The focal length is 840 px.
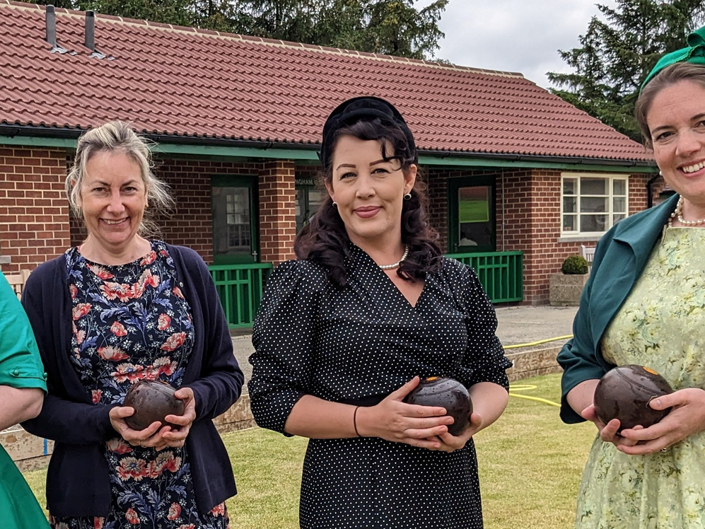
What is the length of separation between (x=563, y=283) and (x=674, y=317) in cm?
1355

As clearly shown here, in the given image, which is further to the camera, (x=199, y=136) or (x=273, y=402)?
(x=199, y=136)

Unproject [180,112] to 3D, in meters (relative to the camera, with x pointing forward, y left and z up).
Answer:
(11.57, 2.39, 2.11)

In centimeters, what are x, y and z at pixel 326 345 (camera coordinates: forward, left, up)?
(238, 7, -23)

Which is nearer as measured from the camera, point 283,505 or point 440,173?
point 283,505

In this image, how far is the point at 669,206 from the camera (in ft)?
8.24

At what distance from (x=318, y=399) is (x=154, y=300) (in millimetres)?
659

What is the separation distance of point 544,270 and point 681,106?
13838 millimetres

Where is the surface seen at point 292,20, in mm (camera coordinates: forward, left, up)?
(29660, 2125, 8612)

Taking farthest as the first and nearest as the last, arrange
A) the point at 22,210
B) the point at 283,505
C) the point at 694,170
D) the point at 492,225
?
the point at 492,225, the point at 22,210, the point at 283,505, the point at 694,170

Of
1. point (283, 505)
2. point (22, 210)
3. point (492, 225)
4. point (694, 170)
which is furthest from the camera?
point (492, 225)

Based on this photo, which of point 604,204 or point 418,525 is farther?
point 604,204

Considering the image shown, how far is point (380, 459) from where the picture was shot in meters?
2.37

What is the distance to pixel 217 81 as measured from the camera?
13254mm

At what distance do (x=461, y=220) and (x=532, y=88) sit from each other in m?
4.28

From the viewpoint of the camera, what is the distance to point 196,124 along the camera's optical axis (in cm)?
1133

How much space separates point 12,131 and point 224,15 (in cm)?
2147

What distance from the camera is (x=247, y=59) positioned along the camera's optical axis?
1473cm

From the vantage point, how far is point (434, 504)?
240 centimetres

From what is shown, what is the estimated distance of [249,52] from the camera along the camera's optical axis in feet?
49.3

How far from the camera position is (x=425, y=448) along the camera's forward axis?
2344 millimetres

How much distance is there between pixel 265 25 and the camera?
2991 centimetres

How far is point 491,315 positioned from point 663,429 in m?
0.64
